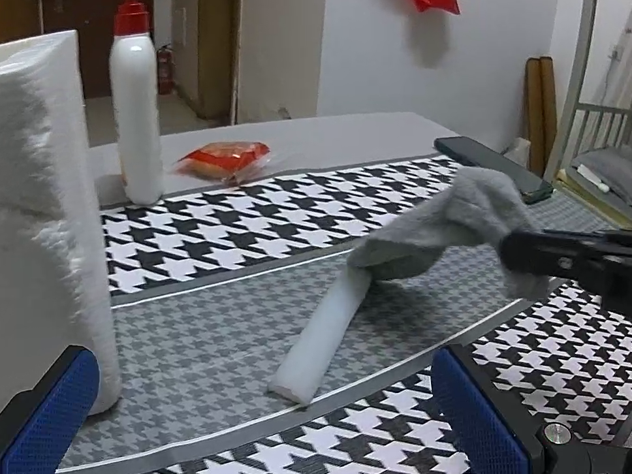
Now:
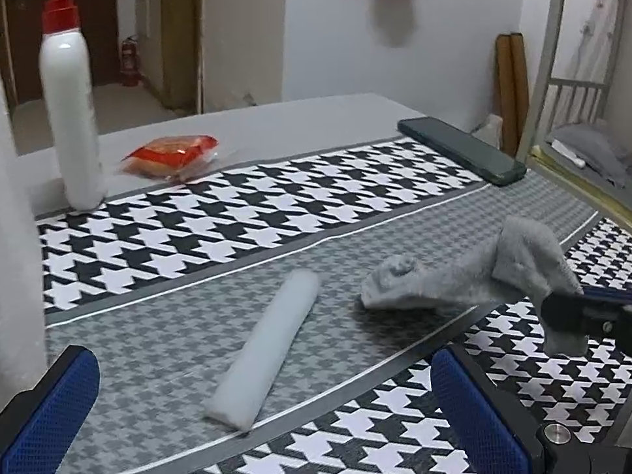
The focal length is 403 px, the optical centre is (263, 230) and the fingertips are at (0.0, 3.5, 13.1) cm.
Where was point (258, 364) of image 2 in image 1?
[317, 346]
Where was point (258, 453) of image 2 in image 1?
[315, 424]
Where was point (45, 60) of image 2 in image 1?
[116, 60]
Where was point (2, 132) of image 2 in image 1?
[82, 122]
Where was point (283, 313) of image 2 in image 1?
[337, 303]
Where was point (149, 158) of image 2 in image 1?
[205, 161]
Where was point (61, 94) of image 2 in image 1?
[131, 93]
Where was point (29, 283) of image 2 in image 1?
[100, 264]
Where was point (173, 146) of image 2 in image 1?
[229, 151]
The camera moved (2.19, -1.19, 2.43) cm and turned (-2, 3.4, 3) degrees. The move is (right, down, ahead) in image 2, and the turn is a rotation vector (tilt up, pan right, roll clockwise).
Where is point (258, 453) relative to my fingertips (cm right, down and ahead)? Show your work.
Match in image 1: (315, 424)
Lens distortion: too large to triangulate
Estimated depth ≈ 16.0 cm
Right of the camera ≈ -0.2 cm
Down from the camera ≈ 9.9 cm
From the fingertips = (right, down, depth) - fingertips = (-0.2, 9.9, 16.0) - (0.0, 3.5, 13.1) = (-0.2, 6.4, 2.9) cm
Between the fingers? no
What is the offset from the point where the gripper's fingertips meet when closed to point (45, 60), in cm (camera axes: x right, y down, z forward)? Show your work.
Match in image 1: (116, 60)
Lens distortion: too large to triangulate
Estimated depth ≈ 24.4 cm
Right of the camera ≈ -16.0 cm
Down from the camera ≈ -12.4 cm
From the fingertips = (right, down, depth) - fingertips = (-16.0, -12.4, 24.4) - (0.0, 3.5, 13.1) = (-16.0, -15.9, 11.3) cm
Between the fingers? no
